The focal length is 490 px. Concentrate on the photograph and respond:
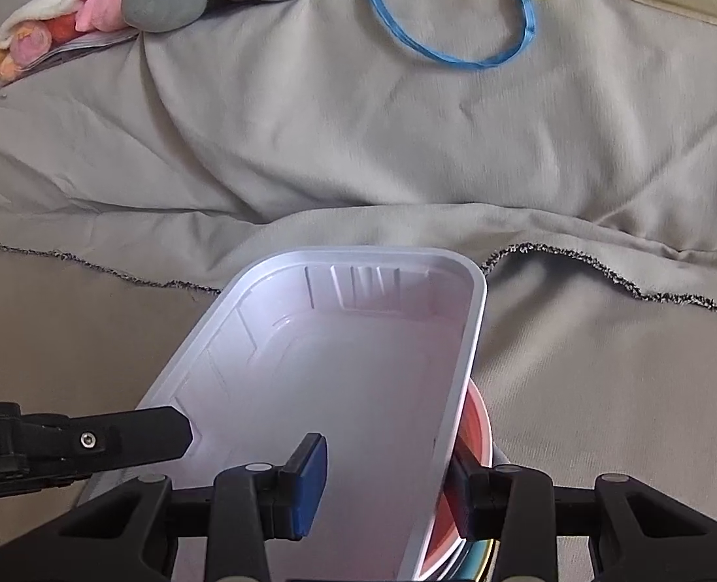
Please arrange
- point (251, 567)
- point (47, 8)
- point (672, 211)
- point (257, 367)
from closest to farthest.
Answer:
1. point (251, 567)
2. point (257, 367)
3. point (672, 211)
4. point (47, 8)

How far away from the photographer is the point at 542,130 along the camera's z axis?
440 millimetres

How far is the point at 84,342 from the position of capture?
1.582ft

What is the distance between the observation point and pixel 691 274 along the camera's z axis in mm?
408

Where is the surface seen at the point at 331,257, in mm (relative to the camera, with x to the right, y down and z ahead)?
(-12, -14, 207)

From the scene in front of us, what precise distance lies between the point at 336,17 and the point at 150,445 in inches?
18.44

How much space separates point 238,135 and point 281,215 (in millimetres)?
112

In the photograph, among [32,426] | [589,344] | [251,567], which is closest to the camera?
[251,567]

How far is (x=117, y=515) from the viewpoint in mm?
75

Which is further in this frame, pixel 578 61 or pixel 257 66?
pixel 257 66

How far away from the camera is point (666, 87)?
1.206ft

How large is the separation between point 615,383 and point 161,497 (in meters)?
0.342

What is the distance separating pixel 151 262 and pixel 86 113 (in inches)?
11.93

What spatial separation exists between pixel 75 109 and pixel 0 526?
614 millimetres

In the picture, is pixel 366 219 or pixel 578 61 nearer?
pixel 578 61

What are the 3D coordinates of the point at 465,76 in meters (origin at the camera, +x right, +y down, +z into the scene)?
(0.103, -0.214, 0.442)

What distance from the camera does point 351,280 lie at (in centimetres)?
20.8

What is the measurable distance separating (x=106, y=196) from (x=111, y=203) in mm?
15

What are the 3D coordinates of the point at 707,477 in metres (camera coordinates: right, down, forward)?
(0.237, 0.122, 0.250)

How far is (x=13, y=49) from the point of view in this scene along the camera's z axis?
0.645 m

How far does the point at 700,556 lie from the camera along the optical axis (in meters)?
0.050

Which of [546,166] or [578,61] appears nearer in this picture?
[578,61]

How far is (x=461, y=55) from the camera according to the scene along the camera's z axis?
43.3 cm
